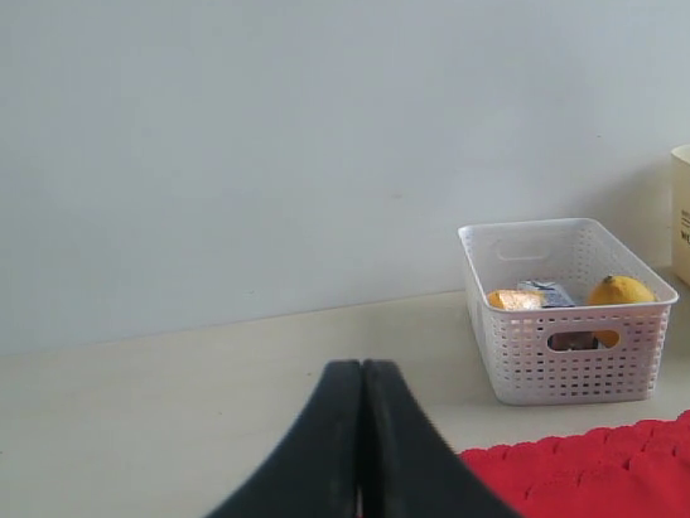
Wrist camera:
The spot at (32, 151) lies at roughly 0.554 metres from the camera.
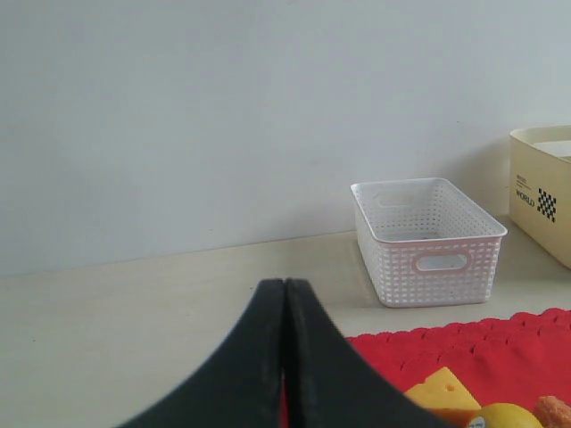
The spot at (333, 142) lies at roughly 0.675 metres from the camera.
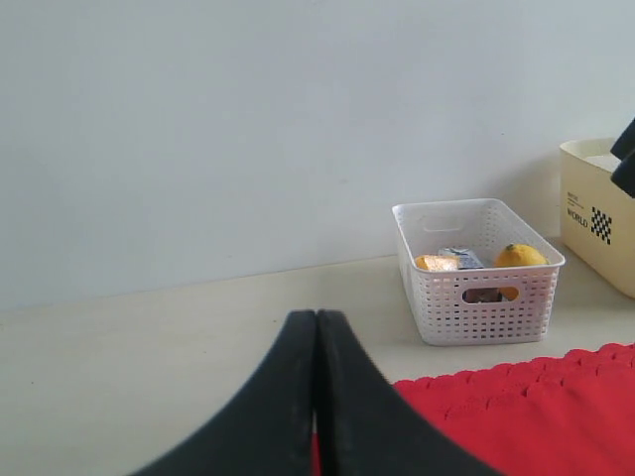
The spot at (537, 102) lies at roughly 0.592 metres from the camera.
